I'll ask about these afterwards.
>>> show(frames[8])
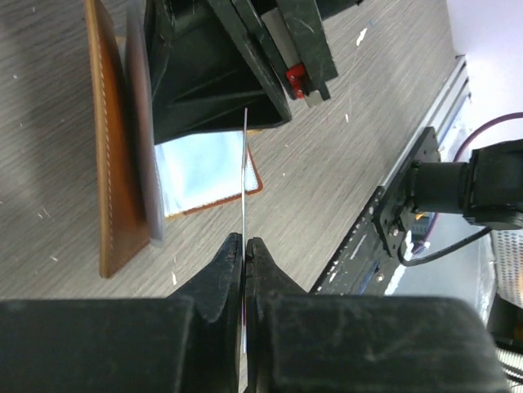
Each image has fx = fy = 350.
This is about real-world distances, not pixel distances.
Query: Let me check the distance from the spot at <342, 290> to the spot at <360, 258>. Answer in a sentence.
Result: It comes to 4.5 centimetres.
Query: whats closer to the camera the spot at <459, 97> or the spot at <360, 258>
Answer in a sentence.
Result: The spot at <360, 258> is closest.
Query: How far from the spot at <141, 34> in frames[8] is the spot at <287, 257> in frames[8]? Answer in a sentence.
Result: I'd say 21.5 centimetres.
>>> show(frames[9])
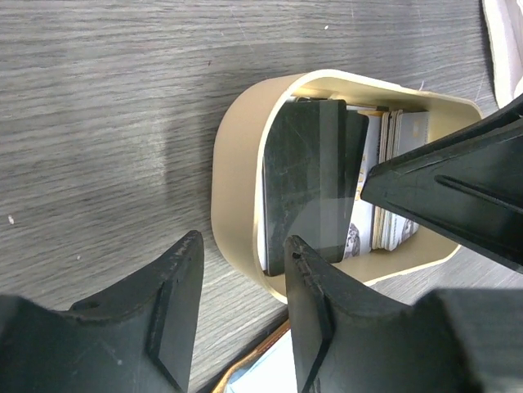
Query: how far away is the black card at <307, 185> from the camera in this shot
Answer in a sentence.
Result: I'd say 17.9 centimetres.
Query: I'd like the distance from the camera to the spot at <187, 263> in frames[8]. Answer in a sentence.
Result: Its depth is about 22.4 centimetres.
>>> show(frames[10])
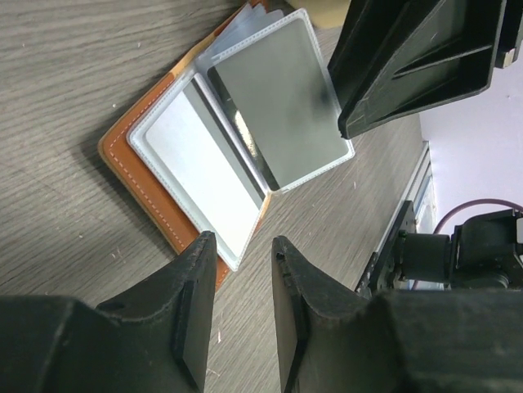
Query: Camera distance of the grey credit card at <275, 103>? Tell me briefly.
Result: Somewhere near 18.3 centimetres.
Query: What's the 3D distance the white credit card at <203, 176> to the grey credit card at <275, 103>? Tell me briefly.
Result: Approximately 5.4 centimetres.
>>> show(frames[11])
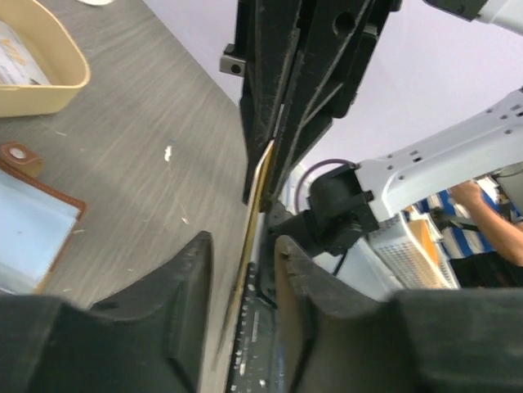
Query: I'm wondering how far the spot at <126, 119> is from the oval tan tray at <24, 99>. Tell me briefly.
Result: Around 13.7 centimetres.
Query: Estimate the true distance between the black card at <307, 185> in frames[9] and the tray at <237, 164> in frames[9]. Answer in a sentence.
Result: They're about 5.2 centimetres apart.
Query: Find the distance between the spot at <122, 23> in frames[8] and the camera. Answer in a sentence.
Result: The depth is 18.6 centimetres.
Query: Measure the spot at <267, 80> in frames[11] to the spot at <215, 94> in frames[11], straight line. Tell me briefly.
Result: Roughly 50.2 centimetres in a straight line.
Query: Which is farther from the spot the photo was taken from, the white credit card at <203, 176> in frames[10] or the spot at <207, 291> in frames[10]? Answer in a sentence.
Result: The white credit card at <203, 176> in frames[10] is the more distant one.
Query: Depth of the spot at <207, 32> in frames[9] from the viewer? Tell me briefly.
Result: 15.2 centimetres, roughly.
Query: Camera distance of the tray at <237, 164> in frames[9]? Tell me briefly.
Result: Maybe 13.9 centimetres.
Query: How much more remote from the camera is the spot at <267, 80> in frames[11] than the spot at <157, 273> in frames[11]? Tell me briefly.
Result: Roughly 4.7 centimetres farther from the camera.
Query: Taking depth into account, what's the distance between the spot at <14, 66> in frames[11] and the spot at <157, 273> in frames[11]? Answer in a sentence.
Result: They're about 27.3 centimetres apart.
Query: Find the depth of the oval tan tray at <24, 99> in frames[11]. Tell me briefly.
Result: Somewhere near 25.0 centimetres.
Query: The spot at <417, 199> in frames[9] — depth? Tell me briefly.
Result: Maybe 17.4 centimetres.
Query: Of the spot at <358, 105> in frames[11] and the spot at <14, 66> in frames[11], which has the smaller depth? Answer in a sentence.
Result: The spot at <14, 66> in frames[11] is closest.
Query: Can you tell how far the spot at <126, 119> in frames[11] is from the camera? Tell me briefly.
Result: Close to 38.4 centimetres.
